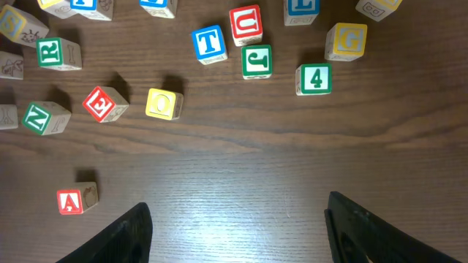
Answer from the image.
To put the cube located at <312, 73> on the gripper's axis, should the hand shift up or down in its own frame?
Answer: up
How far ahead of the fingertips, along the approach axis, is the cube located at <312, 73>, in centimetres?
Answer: 16.9
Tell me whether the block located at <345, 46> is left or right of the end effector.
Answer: right
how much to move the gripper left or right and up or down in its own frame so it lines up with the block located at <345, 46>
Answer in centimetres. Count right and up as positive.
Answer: [11.1, 5.0]
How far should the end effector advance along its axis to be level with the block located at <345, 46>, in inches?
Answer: 6.9
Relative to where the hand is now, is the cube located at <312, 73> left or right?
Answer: right
